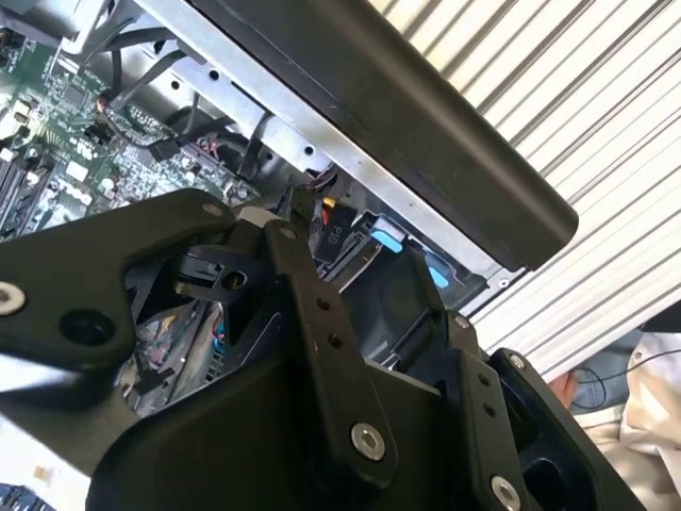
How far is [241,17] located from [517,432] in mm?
148

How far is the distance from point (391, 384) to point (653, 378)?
0.817m

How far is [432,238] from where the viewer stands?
18.3 cm

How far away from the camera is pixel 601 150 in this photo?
336mm

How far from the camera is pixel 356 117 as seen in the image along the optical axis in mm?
154

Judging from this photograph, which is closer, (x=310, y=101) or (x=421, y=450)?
(x=421, y=450)

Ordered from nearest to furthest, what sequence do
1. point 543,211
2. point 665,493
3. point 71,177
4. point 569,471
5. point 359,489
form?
point 359,489, point 569,471, point 543,211, point 71,177, point 665,493

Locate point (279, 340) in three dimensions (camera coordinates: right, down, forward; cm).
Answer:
(-1.3, 1.8, 9.0)

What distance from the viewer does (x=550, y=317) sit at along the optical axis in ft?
1.402

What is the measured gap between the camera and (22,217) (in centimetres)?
32.9

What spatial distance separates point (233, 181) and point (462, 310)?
0.204 metres

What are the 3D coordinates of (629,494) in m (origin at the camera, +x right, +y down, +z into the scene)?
(0.058, 0.048, 0.083)

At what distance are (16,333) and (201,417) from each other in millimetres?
27

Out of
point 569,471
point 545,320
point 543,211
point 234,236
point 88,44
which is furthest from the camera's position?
point 545,320

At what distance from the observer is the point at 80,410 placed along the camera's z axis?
6.1 cm

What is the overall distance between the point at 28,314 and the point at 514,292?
0.413 meters

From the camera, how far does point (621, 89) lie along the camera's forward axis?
31.2 centimetres

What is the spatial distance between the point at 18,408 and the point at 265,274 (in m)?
0.058

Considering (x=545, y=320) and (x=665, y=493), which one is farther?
(x=665, y=493)

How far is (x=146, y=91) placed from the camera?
0.992 ft

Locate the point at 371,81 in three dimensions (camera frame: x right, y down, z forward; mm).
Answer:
(12, -61, 149)

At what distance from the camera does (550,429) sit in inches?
3.71

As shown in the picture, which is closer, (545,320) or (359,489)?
(359,489)
